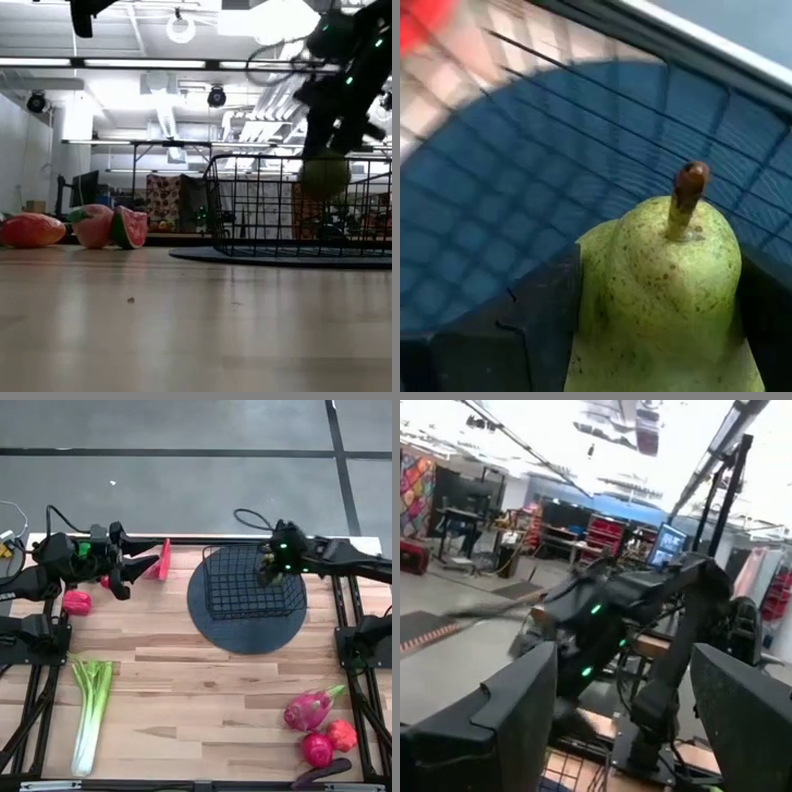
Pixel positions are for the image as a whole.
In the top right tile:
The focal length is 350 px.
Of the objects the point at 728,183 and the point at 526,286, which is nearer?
the point at 526,286

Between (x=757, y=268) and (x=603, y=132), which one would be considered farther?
(x=603, y=132)

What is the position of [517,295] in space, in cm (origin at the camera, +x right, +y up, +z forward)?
(-1.6, -2.0, 7.2)

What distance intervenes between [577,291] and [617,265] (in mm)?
16

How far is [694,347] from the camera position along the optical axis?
81mm

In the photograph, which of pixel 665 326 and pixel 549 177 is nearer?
pixel 665 326

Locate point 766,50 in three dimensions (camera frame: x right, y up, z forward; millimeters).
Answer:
(139, 118, 274)

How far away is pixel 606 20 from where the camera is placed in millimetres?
303

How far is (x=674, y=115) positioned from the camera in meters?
0.275

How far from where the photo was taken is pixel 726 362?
3.35 inches

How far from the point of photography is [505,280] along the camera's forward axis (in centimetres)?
26.3

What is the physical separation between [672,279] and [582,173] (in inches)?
7.96

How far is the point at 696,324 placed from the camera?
7.9cm

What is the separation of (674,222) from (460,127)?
26.8cm

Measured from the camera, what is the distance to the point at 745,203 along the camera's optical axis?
24.9 cm

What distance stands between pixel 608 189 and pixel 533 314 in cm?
20.6

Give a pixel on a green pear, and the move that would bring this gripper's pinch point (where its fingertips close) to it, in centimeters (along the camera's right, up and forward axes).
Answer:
(658,284), offset (-0.6, -0.2, -2.9)

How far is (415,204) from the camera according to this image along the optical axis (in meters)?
0.294
